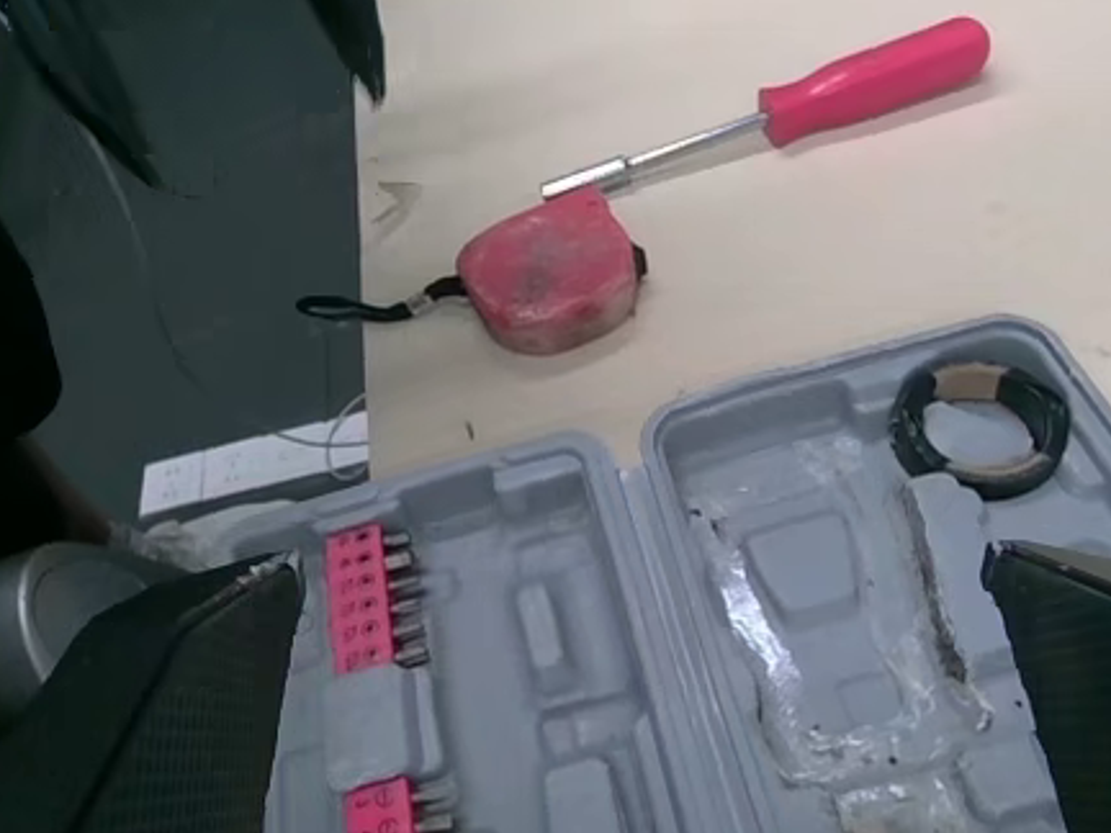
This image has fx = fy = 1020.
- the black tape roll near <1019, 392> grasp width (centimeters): 4.5
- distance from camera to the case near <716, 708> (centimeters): 23.8
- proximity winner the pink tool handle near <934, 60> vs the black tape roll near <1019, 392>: black tape roll
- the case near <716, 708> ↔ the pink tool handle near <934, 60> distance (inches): 10.5
